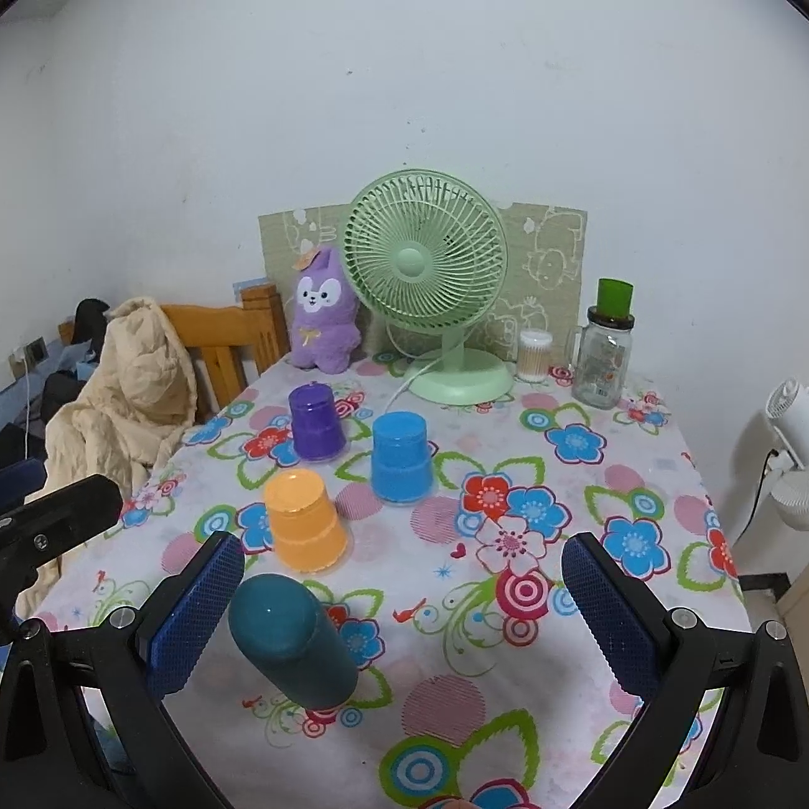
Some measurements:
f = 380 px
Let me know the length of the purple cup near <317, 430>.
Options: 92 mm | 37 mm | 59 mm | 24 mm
92 mm
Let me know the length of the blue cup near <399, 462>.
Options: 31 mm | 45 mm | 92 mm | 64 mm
92 mm
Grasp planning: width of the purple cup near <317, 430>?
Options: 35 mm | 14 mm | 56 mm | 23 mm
56 mm
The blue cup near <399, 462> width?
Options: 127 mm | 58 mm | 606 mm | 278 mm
58 mm
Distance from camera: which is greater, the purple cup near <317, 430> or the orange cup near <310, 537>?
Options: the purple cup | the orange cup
the purple cup
